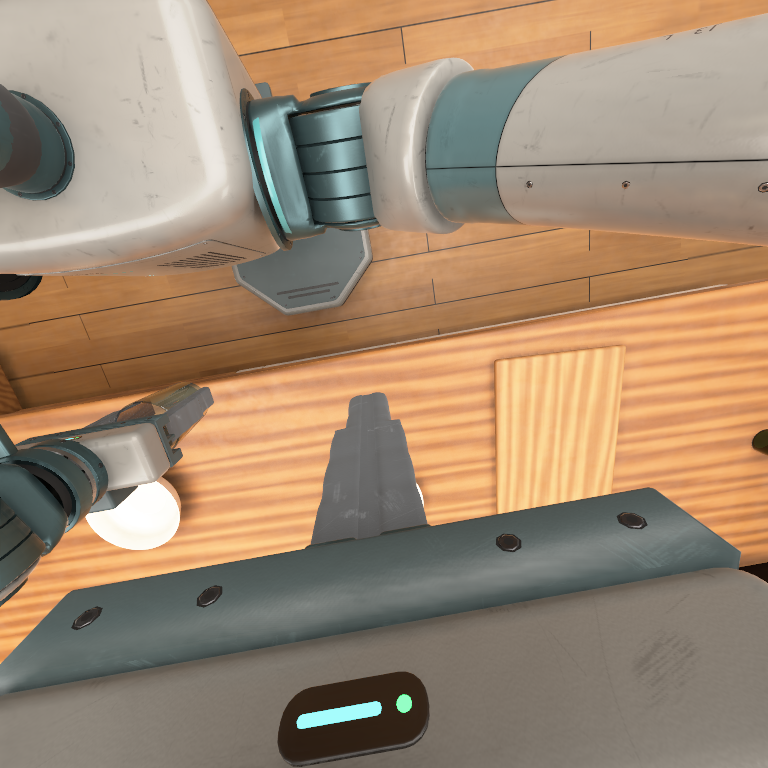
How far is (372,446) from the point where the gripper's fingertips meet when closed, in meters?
0.07

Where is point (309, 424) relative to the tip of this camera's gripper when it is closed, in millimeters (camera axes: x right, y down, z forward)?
(-177, 84, 661)

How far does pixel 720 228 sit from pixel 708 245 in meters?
2.13

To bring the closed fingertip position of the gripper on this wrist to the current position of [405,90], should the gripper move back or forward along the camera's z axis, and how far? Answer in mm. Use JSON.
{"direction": "forward", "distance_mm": 37}

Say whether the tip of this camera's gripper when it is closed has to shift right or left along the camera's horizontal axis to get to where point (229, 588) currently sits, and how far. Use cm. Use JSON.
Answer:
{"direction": "left", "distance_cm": 2.2}

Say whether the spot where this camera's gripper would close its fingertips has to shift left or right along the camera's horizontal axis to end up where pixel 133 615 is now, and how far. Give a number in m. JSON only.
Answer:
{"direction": "left", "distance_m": 0.040}

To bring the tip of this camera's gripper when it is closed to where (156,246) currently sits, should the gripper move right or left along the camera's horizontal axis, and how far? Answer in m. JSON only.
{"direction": "left", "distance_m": 0.186}

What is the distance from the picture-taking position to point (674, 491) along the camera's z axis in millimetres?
985

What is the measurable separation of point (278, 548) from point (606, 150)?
3.479ft

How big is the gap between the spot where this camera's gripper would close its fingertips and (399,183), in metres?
0.18

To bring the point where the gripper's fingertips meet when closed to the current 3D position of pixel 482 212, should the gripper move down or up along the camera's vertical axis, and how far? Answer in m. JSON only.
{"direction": "up", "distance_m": 0.142}

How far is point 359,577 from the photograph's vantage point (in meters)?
0.07

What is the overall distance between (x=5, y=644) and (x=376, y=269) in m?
1.78

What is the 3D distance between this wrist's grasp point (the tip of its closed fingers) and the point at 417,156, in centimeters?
18.9

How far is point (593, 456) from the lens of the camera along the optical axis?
0.92 meters

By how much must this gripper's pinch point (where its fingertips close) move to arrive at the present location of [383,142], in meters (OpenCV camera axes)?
(0.007, -0.196, 0.051)

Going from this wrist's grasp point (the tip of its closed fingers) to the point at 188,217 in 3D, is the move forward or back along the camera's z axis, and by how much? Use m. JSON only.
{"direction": "forward", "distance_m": 0.071}

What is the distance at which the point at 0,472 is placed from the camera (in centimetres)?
22.9

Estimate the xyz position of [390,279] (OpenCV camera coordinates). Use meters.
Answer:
(0.031, -0.492, 1.643)

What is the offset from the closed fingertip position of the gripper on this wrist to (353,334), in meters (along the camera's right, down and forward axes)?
(-0.141, -0.259, 1.501)
